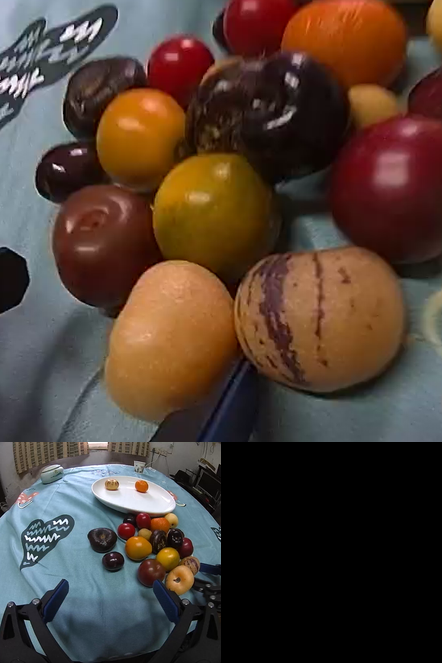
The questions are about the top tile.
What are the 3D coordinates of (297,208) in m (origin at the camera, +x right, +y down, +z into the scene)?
(0.025, -0.004, 0.158)

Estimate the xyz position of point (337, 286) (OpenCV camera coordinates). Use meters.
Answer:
(0.025, 0.014, 0.103)

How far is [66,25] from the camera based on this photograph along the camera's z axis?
1.106ft

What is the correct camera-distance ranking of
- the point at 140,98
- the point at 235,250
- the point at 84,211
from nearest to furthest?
the point at 235,250 → the point at 84,211 → the point at 140,98

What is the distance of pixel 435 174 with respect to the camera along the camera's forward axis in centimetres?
11.1

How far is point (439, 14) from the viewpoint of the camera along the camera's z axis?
0.153 m

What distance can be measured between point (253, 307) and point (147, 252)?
5.5 centimetres

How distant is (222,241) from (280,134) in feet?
0.107

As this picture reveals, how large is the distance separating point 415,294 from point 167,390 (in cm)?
7.1

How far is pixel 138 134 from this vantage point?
175 millimetres

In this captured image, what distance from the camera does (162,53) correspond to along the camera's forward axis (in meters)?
0.207

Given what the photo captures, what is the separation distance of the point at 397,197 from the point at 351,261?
21mm

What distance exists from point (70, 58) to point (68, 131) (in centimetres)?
7.9

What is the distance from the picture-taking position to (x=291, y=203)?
160 millimetres

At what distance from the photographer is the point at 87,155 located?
0.669 ft

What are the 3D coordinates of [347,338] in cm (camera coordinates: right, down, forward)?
(2.6, 2.5, 10.0)

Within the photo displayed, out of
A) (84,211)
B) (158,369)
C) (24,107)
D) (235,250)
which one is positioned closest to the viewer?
(158,369)

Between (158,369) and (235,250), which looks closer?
(158,369)

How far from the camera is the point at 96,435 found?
0.146 meters

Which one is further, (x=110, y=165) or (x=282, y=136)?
(x=110, y=165)

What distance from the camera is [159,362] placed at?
0.365 ft

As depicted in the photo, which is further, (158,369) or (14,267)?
(14,267)
